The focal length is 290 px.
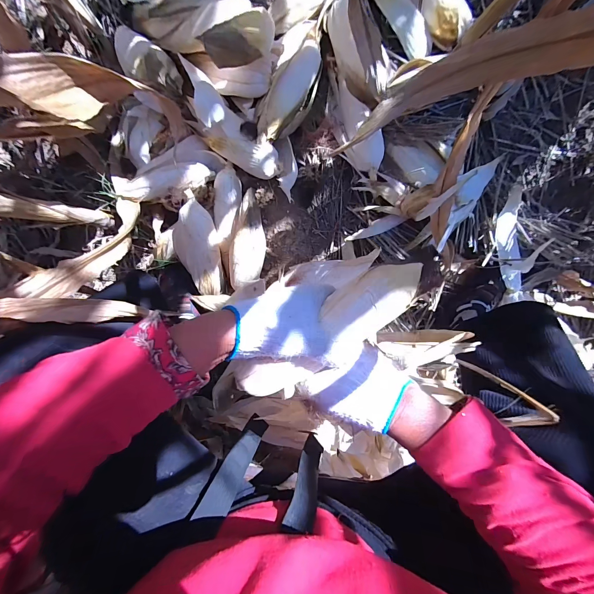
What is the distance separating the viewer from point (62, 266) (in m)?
0.389

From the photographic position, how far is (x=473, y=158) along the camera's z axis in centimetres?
64.3

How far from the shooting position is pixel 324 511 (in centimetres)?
33.3

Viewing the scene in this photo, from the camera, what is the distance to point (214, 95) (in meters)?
0.479

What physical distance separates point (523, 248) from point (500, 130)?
266 millimetres

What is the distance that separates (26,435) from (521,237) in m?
0.775

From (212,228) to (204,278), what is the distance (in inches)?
4.06

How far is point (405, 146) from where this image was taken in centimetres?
57.9

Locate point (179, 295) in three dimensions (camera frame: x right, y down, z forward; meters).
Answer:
(-0.259, -0.004, 0.631)

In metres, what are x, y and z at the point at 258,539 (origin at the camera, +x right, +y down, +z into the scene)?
(-0.028, 0.178, 0.212)

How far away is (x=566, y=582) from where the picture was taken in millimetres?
216

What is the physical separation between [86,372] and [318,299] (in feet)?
0.646

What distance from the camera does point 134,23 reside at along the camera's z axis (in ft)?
1.651

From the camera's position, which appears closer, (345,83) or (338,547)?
(338,547)

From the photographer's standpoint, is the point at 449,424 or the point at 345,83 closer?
the point at 449,424

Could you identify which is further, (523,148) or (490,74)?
(523,148)

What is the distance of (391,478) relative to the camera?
0.413 meters

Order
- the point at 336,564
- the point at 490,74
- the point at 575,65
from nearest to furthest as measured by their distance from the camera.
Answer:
the point at 336,564 < the point at 575,65 < the point at 490,74

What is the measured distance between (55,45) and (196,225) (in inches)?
18.07

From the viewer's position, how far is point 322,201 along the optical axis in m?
0.617

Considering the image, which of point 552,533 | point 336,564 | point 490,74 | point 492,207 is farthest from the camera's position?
point 492,207

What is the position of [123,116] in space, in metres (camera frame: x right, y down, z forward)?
(-0.328, -0.341, 0.546)

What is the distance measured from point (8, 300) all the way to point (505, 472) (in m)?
0.518
